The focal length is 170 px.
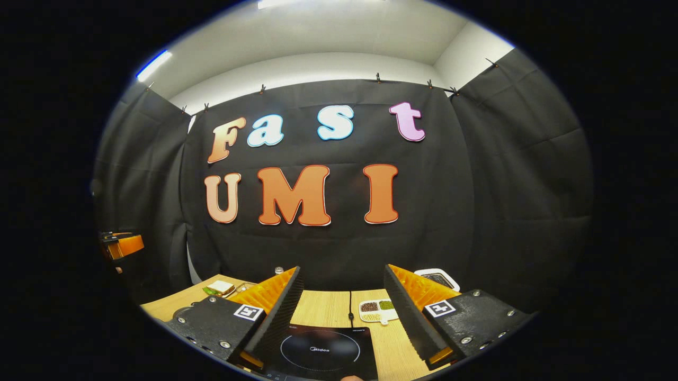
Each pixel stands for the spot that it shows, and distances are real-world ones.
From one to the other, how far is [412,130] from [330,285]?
3.369 feet

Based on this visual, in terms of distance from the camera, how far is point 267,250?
764 millimetres

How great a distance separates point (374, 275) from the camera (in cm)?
74.9

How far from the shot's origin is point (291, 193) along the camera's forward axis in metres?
0.78

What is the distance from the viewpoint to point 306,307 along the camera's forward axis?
546 mm

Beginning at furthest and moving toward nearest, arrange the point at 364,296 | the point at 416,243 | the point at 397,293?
the point at 416,243, the point at 364,296, the point at 397,293

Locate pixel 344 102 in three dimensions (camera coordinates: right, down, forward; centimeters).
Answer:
(2.1, -58.4, 82.4)

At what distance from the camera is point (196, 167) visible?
2.473 feet

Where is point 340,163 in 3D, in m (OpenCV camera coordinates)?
(0.003, -0.168, 0.799)

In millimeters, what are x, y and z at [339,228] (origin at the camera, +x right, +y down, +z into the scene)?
(-2, 184, 778)

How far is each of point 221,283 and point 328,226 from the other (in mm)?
654

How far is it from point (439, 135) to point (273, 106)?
99.0cm

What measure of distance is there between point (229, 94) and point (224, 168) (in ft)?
2.27

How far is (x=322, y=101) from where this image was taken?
0.82 meters

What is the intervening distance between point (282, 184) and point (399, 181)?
1.854ft

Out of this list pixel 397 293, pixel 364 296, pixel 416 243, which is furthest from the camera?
pixel 416 243

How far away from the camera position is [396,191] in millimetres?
779

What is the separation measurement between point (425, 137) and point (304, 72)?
0.94 metres

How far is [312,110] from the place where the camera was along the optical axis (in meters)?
0.82

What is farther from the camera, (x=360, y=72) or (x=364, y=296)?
(x=360, y=72)

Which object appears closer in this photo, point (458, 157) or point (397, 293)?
point (397, 293)

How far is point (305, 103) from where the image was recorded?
0.82m
